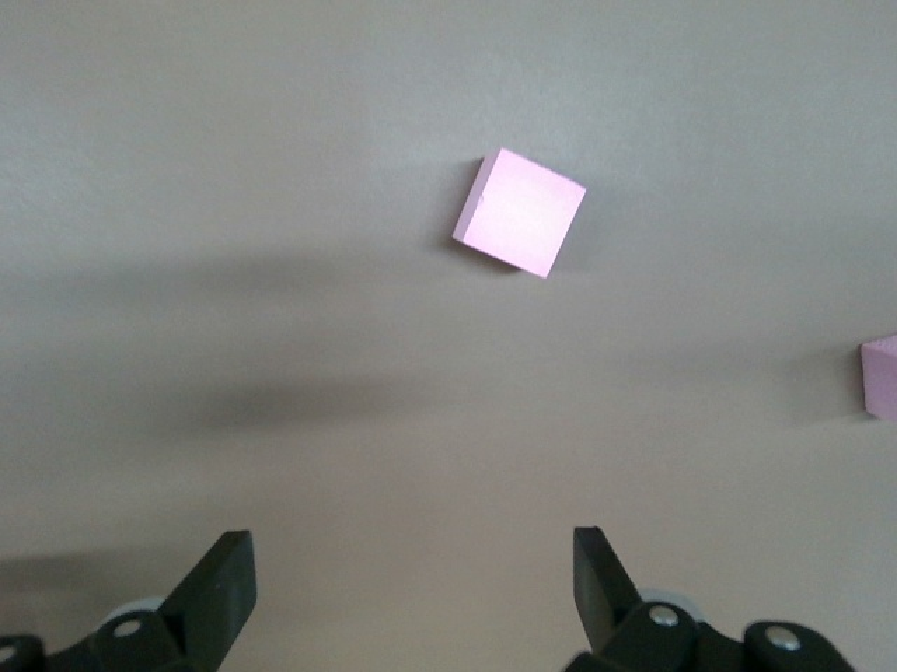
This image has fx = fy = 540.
The purple block at pixel (522, 206): how far in front of the fingers, along the direction the hand points? Tell me briefly. About 7.1 inches, forward only.
Is the purple block at pixel (522, 206) on the gripper's right or left side? Tell me briefly. Right, no doubt.
How far above or below the gripper's pointing line does the purple block at pixel (522, 206) sit in the in-hand camera? Tell me briefly. Should be 4.7 inches up.
